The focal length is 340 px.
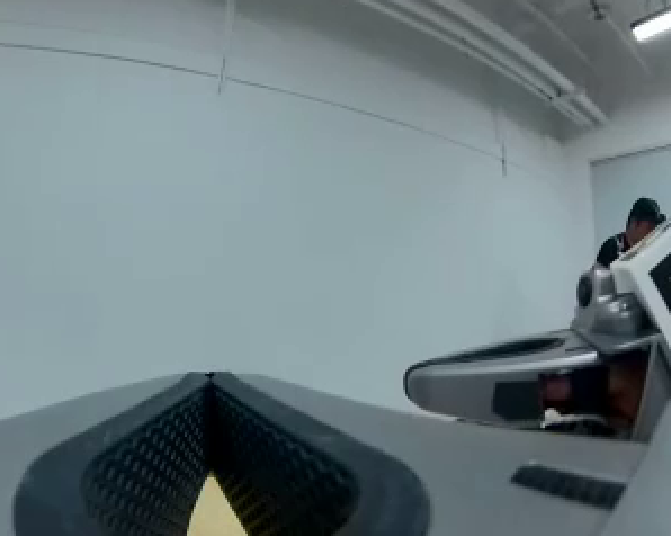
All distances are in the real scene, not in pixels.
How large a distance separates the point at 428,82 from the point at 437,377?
9.228 feet

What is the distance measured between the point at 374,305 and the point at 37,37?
2.48 m

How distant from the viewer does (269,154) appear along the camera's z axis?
1767 millimetres

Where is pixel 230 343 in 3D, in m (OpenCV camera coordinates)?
(-0.516, 0.401, 1.703)

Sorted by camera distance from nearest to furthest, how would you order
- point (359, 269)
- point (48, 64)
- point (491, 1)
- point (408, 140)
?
point (48, 64) → point (359, 269) → point (408, 140) → point (491, 1)

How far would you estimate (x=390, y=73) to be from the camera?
2.28 m

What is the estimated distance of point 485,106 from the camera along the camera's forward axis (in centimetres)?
290.4

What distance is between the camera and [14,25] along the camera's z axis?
92.9 cm

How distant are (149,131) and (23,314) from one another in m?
1.10

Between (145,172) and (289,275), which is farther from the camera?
(289,275)

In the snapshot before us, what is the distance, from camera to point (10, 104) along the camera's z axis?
0.99 m

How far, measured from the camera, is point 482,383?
0.574ft

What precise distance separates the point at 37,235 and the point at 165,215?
2.086 feet

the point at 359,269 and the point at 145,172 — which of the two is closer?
the point at 145,172

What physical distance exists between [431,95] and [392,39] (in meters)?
0.51

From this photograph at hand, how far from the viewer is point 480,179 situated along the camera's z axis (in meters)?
2.79

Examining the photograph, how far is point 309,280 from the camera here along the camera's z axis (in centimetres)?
193.3

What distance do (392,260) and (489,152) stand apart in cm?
145.6

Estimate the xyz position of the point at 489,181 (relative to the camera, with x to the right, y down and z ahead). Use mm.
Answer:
(1297, -668, 2862)

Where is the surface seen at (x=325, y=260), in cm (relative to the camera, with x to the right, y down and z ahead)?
(-5.5, -4.4, 198.3)

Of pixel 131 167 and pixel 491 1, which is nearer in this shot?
pixel 131 167

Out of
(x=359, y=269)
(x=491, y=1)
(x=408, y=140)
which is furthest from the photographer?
(x=491, y=1)

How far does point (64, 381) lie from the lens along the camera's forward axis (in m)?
1.25
